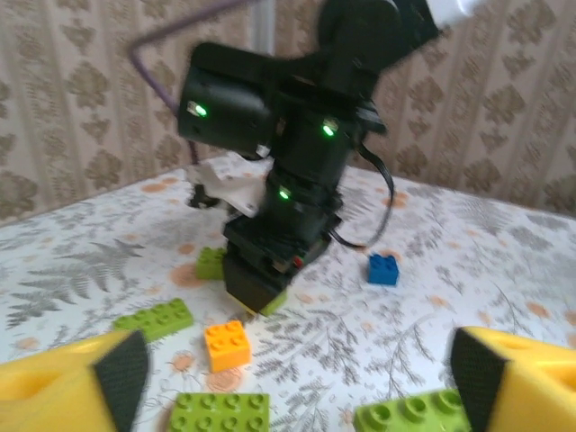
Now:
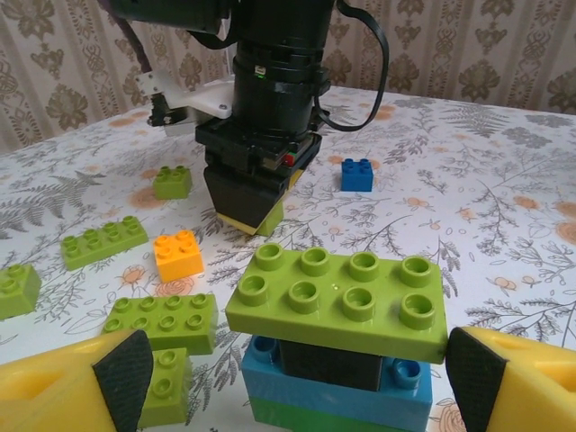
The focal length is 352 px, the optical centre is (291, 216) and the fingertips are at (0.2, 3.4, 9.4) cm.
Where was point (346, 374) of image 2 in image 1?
out of view
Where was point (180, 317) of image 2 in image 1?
[242, 418]
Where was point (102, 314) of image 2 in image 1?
[156, 404]
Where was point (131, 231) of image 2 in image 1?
[179, 315]
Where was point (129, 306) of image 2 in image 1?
[191, 402]
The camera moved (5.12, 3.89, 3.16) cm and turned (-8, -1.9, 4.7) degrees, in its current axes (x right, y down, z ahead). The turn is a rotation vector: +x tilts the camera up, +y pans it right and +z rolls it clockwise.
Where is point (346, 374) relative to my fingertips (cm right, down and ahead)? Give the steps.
In image 1: out of view, so can't triangulate
Depth ≈ 10.9 cm
Right of the camera = (x - centre x) * depth / focal length = (346 - 291) * 10.9 / 352 = 1.7 cm
Down from the camera = (y - centre y) * depth / focal length = (374 - 216) * 10.9 / 352 = 4.9 cm
From the fingertips = (right, down, depth) - fingertips = (1.7, 4.9, 10.9) - (0.2, 3.4, 9.4) = (1.5, 1.5, 1.5) cm
Would the fingertips close on that exact spot? no
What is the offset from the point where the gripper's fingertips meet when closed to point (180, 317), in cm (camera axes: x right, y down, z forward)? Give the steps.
In image 1: (242, 418)
Lens distortion: small
With the camera's turn undone = (242, 418) rotated by (8, 1.9, -4.7) degrees = (270, 359)
Shift in x = 270 - 180 = 90 px
Pixels from centre = 270 - 291 = -21 px
Depth = (focal length * move right - pixels from centre * move ahead) / shift = (352 * 5.12 - (-21) * 3.16) / 90 = (1802.24 - (-66.36)) / 90 = 1868.6 / 90 = 20.8 cm
Right of the camera = (x - centre x) * depth / focal length = (180 - 291) * 20.8 / 352 = -6.6 cm
Down from the camera = (y - centre y) * depth / focal length = (317 - 216) * 20.8 / 352 = 6.0 cm
From the fingertips = (right, down, depth) - fingertips = (-6.6, 6.0, 20.8) - (0.2, 3.4, 9.4) = (-6.8, 2.6, 11.4) cm
Would the fingertips close on that exact spot? no
